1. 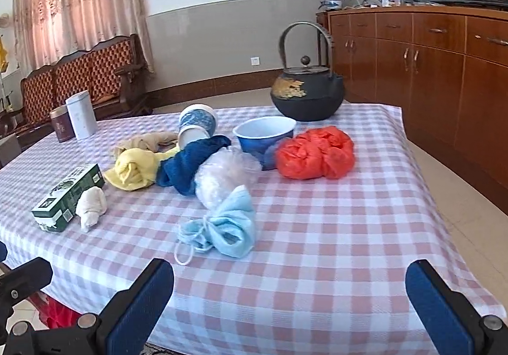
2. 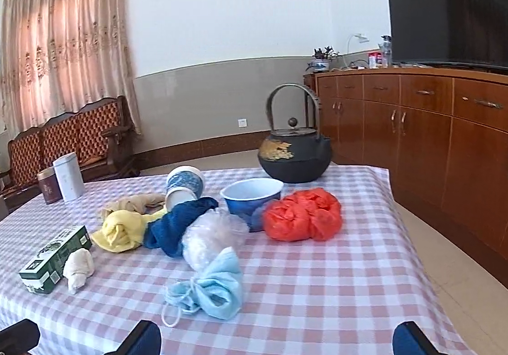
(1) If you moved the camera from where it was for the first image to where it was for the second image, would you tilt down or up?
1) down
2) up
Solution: 2
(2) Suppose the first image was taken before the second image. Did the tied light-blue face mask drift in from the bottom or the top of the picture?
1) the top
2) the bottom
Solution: 1
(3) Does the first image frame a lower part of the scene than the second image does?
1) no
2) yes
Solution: 2
